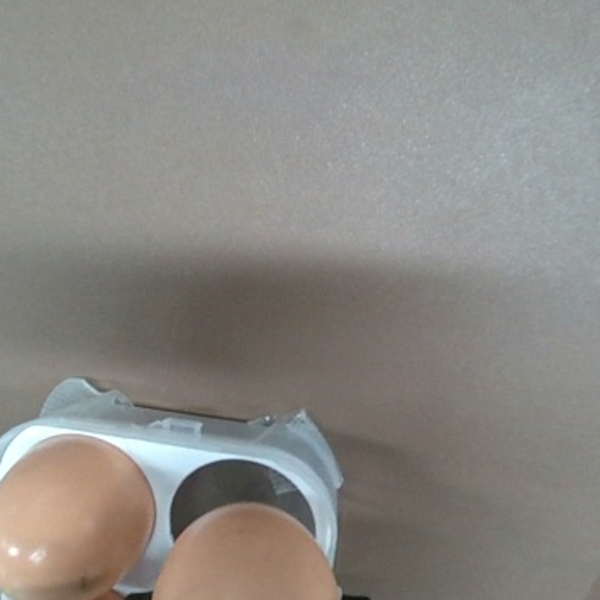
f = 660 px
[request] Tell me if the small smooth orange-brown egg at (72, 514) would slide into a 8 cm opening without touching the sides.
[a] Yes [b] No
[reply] a
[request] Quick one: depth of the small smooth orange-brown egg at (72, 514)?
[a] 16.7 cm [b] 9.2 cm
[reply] a
